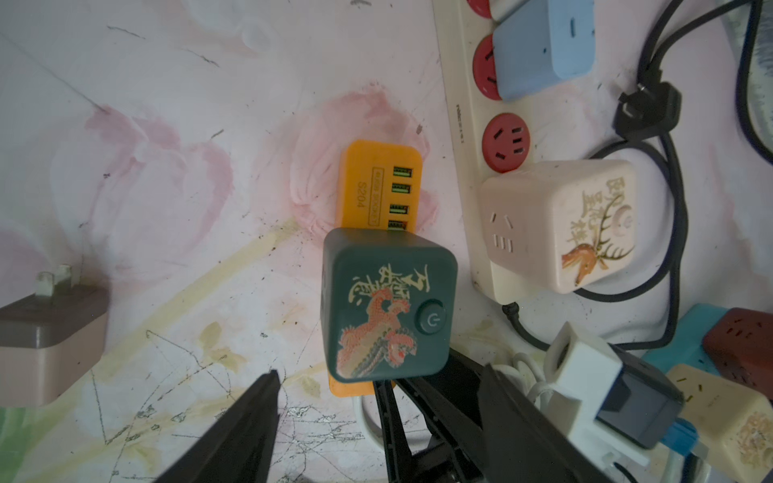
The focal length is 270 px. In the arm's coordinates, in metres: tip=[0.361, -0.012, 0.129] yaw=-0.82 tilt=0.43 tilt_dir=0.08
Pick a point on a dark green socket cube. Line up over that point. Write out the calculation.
Dark green socket cube: at (387, 272)
Going straight down, the gripper lands at: (339, 286)
Gap right in the picture ≈ 0.009 m
Gap up in the picture ≈ 0.034 m
Picture right, in the arm's axes = (cos(yaw), sin(yaw)) = (cos(-0.82), sin(-0.82)) = (0.682, -0.731)
Picture up, in the arm's axes = (-sin(yaw), cos(yaw)) = (0.731, 0.682)
Move = gap right × picture right + gap up × picture up = 0.009 × (0.682, -0.731) + 0.034 × (0.731, 0.682) = (0.031, 0.017) m
Goal = tip + move = (0.361, -0.012) + (0.031, 0.017) = (0.392, 0.005) m
Length of the move = √(0.031² + 0.017²) = 0.035 m
Lined up before moving (within 0.02 m)? 0.035 ≥ 0.02, so no
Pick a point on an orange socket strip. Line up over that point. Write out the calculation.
Orange socket strip: at (379, 170)
Going straight down, the gripper lands at: (339, 286)
Gap right in the picture ≈ 0.021 m
Gap up in the picture ≈ 0.077 m
Picture right, in the arm's axes = (cos(yaw), sin(yaw)) = (cos(-0.82), sin(-0.82)) = (0.682, -0.731)
Picture up, in the arm's axes = (-sin(yaw), cos(yaw)) = (0.731, 0.682)
Move = gap right × picture right + gap up × picture up = 0.021 × (0.682, -0.731) + 0.077 × (0.731, 0.682) = (0.071, 0.037) m
Goal = tip + move = (0.361, -0.012) + (0.071, 0.037) = (0.432, 0.025) m
Length of the move = √(0.071² + 0.037²) = 0.080 m
Lined up before moving (within 0.02 m)? 0.080 ≥ 0.02, so no
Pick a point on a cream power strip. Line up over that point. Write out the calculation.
Cream power strip: at (463, 27)
Going straight down, the gripper lands at: (339, 286)
Gap right in the picture ≈ 0.074 m
Gap up in the picture ≈ 0.158 m
Picture right, in the arm's axes = (cos(yaw), sin(yaw)) = (cos(-0.82), sin(-0.82)) = (0.682, -0.731)
Picture up, in the arm's axes = (-sin(yaw), cos(yaw)) = (0.731, 0.682)
Move = gap right × picture right + gap up × picture up = 0.074 × (0.682, -0.731) + 0.158 × (0.731, 0.682) = (0.166, 0.054) m
Goal = tip + move = (0.361, -0.012) + (0.166, 0.054) = (0.527, 0.042) m
Length of the move = √(0.166² + 0.054²) = 0.175 m
Lined up before moving (within 0.02 m)? 0.175 ≥ 0.02, so no
